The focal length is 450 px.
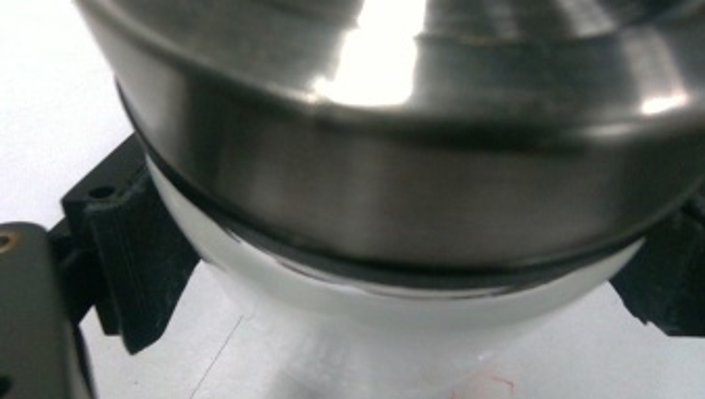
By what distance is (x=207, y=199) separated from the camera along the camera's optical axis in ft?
0.216

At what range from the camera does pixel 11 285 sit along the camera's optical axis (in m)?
0.062

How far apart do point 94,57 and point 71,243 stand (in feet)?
0.729

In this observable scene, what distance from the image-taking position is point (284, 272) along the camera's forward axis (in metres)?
0.068

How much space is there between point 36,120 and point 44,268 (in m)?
0.210

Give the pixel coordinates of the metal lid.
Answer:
(439,65)

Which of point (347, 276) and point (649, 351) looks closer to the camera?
point (347, 276)

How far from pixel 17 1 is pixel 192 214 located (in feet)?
0.974

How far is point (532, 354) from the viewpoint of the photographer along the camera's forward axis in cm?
18.9

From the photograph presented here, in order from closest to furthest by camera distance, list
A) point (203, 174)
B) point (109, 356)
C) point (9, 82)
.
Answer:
point (203, 174), point (109, 356), point (9, 82)

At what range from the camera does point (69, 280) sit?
72 millimetres

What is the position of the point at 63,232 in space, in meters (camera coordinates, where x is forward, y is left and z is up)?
(0.077, 0.048, -0.006)

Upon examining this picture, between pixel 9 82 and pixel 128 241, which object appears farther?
pixel 9 82

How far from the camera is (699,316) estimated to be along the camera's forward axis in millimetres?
79

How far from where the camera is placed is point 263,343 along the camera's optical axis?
0.605 feet

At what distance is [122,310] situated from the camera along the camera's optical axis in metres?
0.079

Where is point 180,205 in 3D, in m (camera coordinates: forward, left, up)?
(0.072, 0.027, -0.001)

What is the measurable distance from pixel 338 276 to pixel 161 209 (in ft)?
0.127
